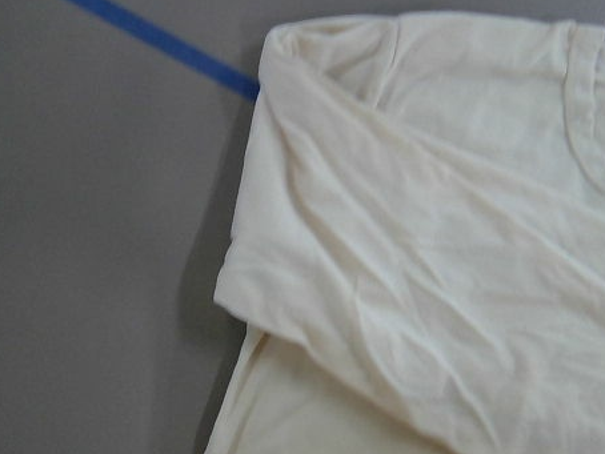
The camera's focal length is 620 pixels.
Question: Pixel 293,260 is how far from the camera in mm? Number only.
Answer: 281

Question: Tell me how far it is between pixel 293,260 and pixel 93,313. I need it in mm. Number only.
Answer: 90

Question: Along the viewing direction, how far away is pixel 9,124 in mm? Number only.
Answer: 258

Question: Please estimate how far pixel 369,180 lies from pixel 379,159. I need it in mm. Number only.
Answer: 11

